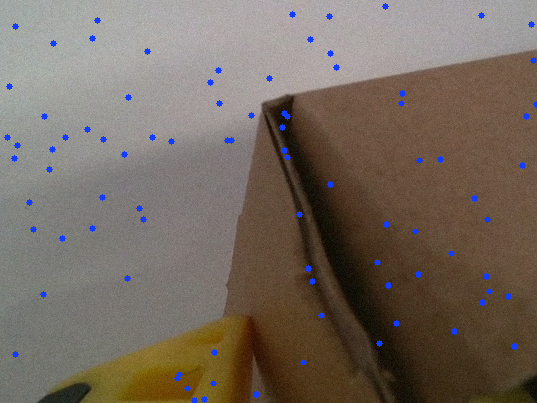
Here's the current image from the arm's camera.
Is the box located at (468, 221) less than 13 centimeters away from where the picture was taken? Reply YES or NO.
YES
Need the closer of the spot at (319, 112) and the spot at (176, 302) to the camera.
spot at (319, 112)
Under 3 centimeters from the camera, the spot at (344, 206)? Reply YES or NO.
NO
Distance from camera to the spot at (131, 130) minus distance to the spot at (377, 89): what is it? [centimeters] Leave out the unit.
10.2
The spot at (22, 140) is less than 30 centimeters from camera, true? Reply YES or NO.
YES
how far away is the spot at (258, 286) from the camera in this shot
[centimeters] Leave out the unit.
8.5
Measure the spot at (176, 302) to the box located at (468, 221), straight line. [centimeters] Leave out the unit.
10.8
